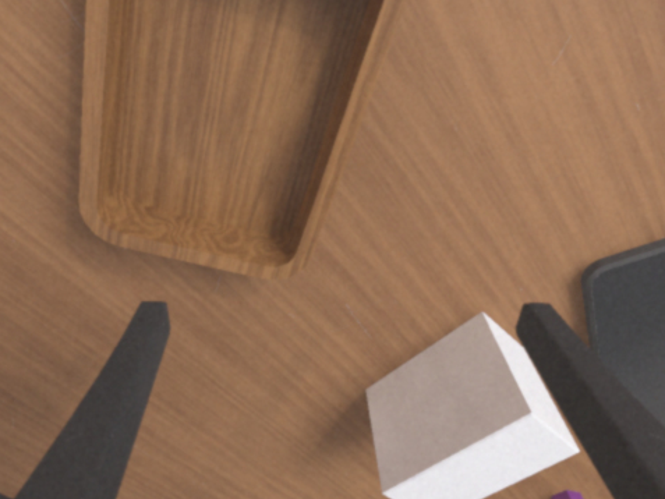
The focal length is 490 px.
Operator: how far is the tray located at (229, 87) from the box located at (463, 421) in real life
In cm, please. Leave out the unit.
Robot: 17
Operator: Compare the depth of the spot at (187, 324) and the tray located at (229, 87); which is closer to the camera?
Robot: tray located at (229, 87)
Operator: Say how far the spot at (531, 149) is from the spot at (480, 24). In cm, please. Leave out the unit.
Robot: 6
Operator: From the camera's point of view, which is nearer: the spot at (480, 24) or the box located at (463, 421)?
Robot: spot at (480, 24)
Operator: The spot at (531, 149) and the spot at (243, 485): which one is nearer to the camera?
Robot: spot at (531, 149)
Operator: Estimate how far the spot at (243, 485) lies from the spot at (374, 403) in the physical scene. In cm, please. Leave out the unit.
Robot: 13
